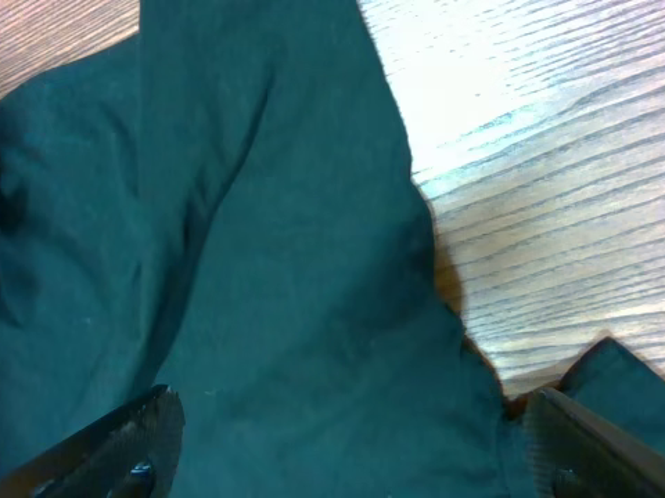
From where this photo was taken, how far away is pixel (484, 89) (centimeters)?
About 23.3 cm
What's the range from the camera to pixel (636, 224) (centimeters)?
About 22.5 cm
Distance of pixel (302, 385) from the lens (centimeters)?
About 29.5 cm
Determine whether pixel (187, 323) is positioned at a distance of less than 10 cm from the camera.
No
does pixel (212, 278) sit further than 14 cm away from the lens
Yes
